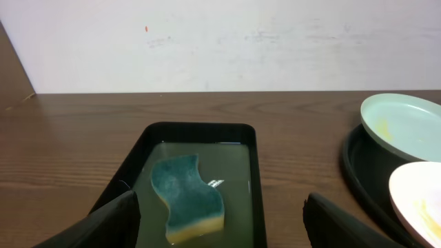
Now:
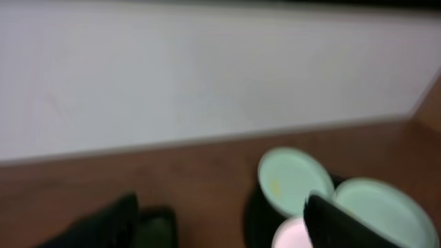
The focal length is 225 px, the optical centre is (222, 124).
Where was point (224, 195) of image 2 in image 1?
[313, 136]
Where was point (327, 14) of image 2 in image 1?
out of view
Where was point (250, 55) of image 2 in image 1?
out of view
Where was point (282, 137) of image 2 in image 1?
hidden
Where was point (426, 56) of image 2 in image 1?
out of view
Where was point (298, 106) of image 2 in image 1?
[413, 55]
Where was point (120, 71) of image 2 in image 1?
out of view
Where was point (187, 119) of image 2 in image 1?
[271, 62]
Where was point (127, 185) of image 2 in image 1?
[203, 117]
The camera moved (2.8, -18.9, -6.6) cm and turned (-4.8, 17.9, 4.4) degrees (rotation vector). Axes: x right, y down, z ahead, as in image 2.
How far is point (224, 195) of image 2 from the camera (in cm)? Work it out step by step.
In image 1: (313, 136)
Lens distortion: small
Without the rotation = (313, 136) rotated by (4.8, -17.9, -4.4) degrees = (238, 113)
Parallax in y = 113 - 195 = -82 px
Pixels from centre = 113 - 124 = -11 px
Depth = (focal length × move down - pixels from centre × move ahead) / parallax = (225 × (-18.9) - (-11) × (-6.6)) / (-82) = (-4252.5 - 72.6) / (-82) = -4325.1 / (-82) = 52.7 cm
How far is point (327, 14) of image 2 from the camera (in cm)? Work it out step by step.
In image 1: out of view, so can't triangulate
Depth ≈ 55.0 cm
